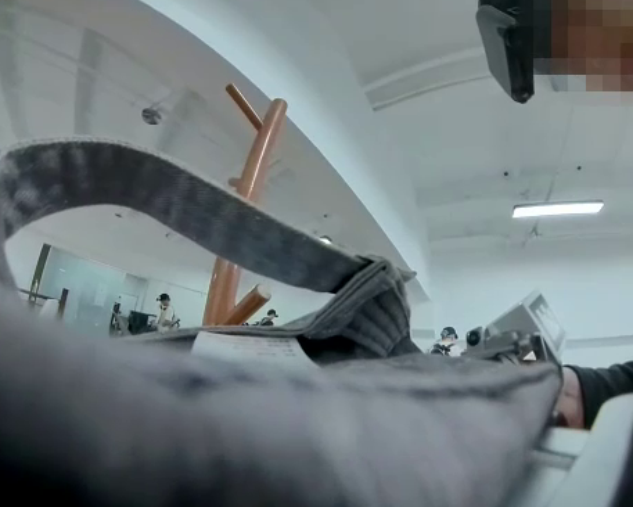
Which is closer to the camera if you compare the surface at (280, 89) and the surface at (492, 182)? the surface at (280, 89)
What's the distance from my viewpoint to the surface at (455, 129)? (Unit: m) roughly 1.65 meters
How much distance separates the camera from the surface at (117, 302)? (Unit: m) roughly 2.92 meters
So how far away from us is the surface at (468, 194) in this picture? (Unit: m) roughly 2.23 meters
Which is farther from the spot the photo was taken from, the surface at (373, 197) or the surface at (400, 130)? the surface at (400, 130)
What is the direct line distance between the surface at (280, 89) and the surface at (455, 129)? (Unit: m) roughly 1.77 meters
